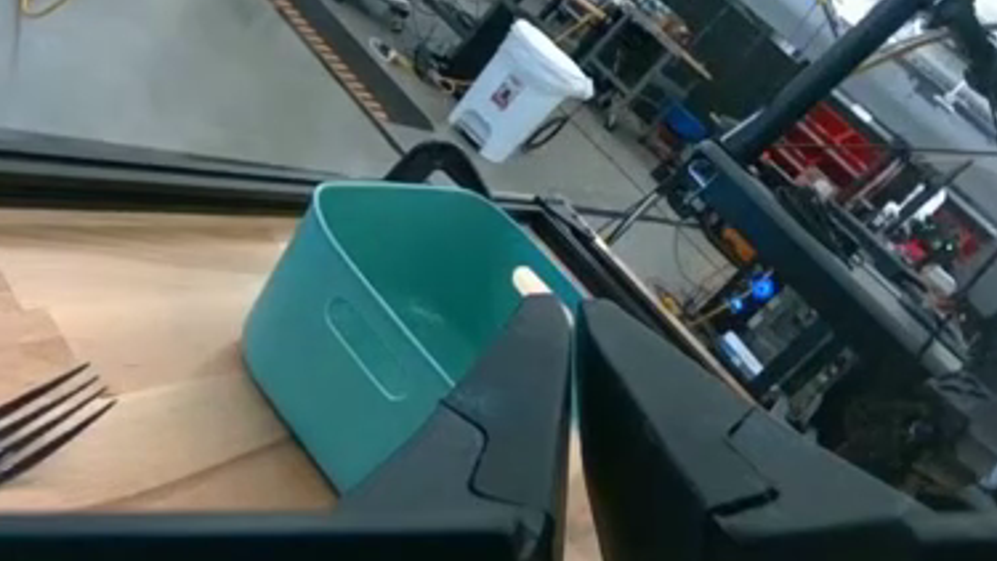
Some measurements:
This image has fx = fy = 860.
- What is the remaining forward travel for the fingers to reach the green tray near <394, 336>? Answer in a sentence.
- For the fingertips to be even with the green tray near <394, 336>, the arm must advance 189 mm.
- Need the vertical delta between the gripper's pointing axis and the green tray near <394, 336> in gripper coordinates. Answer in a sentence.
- The TCP, moving up or down in the tool frame to center on the green tray near <394, 336>, needs to go 109 mm down.
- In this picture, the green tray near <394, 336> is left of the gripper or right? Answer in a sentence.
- Aligning the TCP with the green tray near <394, 336> requires a shift to the left.
